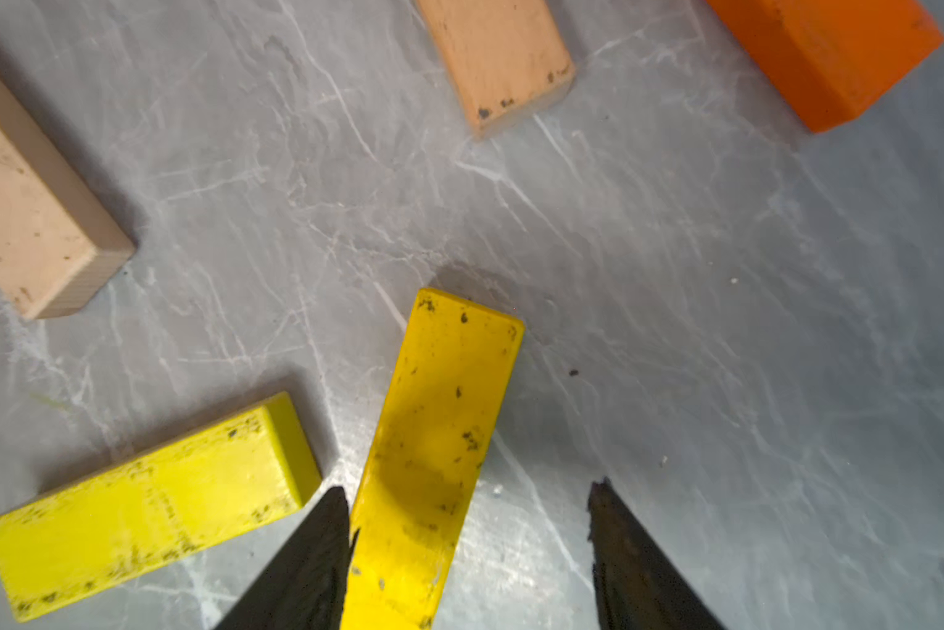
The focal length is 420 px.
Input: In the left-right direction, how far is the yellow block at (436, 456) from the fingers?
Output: Left 1.0 centimeters
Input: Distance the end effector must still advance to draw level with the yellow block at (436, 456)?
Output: 1.6 centimeters
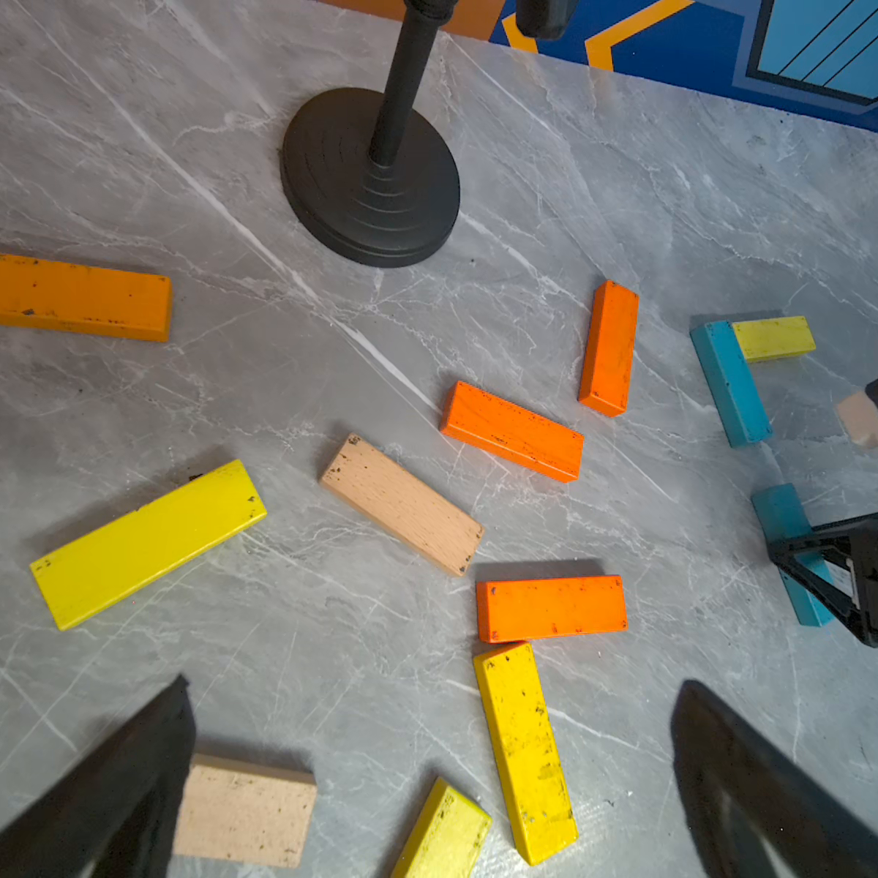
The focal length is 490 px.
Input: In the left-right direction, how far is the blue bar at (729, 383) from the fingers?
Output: Right 21.7 centimeters
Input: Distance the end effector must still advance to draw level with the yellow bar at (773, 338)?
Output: 32.4 centimeters
